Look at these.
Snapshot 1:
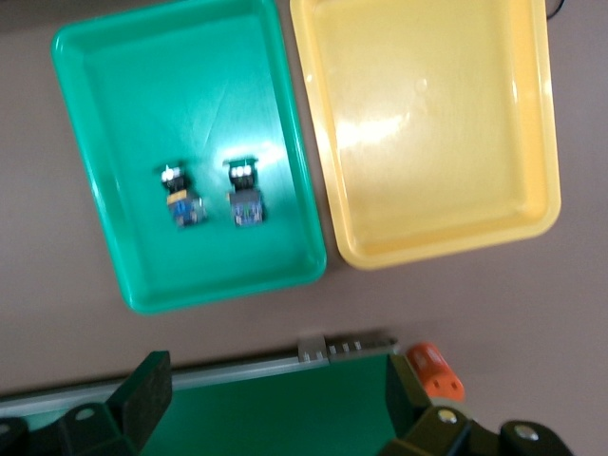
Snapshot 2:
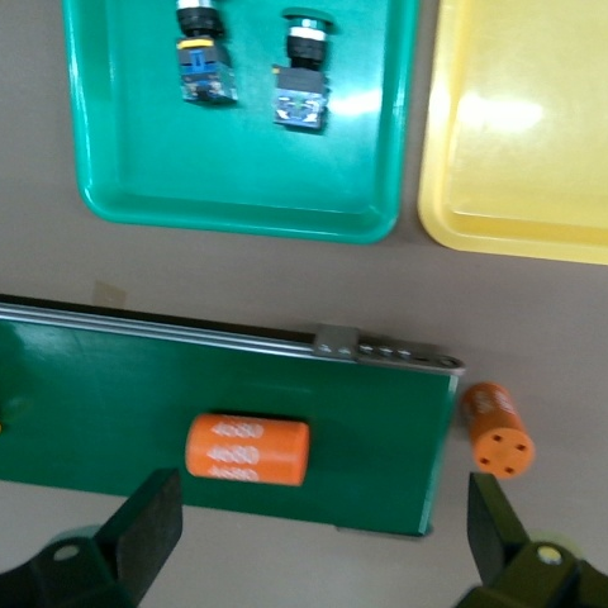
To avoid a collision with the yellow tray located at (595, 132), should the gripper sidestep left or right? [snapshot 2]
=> Left
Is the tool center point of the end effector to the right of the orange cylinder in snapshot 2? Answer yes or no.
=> Yes
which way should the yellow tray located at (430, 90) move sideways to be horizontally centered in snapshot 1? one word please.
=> Left
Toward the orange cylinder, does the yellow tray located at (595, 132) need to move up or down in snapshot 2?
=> Down
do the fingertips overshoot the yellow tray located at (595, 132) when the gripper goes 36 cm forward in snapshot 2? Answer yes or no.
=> Yes
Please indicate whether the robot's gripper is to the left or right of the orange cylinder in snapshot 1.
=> Left
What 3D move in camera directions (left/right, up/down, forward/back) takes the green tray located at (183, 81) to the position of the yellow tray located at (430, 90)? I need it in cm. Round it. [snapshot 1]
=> 29 cm to the right, 1 cm down and 0 cm back
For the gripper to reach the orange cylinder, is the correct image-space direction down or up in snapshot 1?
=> Down
